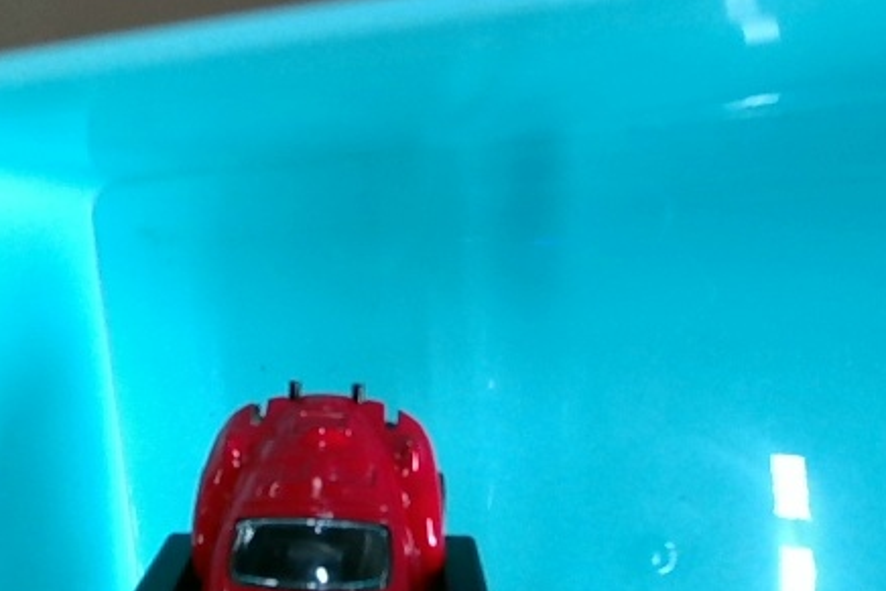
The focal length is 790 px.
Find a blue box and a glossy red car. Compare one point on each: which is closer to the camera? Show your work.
Blue box: at (663, 220), depth: about 18.5 cm
Glossy red car: at (320, 504), depth: about 13.3 cm
Comparison: 13.3 < 18.5
Closer: glossy red car
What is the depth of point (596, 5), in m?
0.129
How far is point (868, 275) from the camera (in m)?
0.177
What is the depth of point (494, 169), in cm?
19.3
